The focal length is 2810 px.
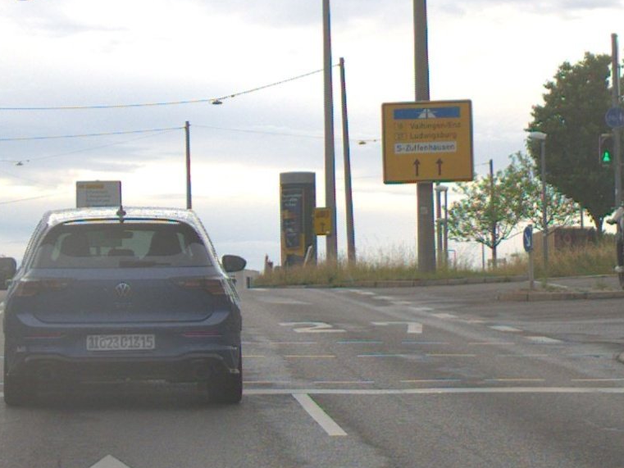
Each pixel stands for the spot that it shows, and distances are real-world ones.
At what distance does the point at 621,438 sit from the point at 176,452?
9.69ft

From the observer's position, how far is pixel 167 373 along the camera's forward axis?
19293 millimetres

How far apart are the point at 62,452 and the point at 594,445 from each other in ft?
10.7

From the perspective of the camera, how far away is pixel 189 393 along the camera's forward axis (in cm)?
1935

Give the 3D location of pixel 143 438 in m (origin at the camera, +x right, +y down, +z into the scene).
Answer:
(-1.10, 1.32, 18.20)

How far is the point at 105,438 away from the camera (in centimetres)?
1820

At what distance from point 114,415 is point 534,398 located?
11.6ft

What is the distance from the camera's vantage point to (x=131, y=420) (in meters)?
19.6

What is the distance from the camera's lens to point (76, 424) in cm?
1916

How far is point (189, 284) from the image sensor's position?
19.4 meters

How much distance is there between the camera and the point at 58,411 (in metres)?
20.4

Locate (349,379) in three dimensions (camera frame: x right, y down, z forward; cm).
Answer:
(32, 124, 2411)

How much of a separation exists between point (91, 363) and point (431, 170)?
4375 cm

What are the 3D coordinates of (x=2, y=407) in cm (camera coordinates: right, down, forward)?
(-230, 128, 2076)

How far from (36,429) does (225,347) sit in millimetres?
1438

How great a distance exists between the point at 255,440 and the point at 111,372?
171 centimetres

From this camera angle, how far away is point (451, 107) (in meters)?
62.7

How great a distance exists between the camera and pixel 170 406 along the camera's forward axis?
20.8 meters
